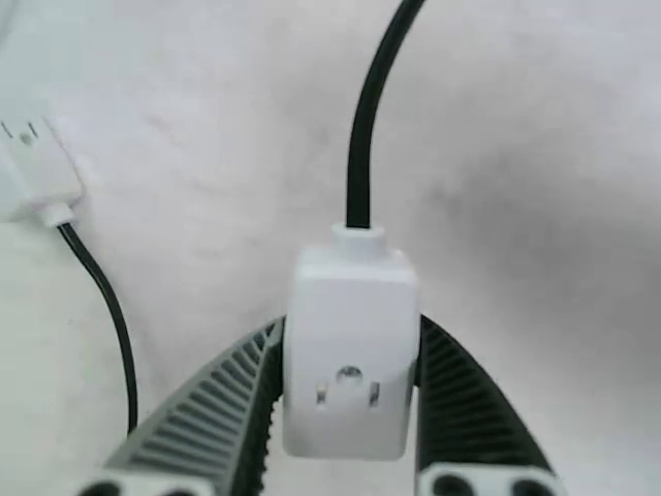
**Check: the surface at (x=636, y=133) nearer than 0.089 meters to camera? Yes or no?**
no

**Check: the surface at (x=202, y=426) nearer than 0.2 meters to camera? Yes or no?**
yes

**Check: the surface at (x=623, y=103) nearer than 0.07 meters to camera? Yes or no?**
no

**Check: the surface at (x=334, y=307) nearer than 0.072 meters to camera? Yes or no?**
no

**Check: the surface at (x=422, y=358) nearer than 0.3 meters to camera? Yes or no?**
yes

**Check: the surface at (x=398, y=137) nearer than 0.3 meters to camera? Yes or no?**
yes

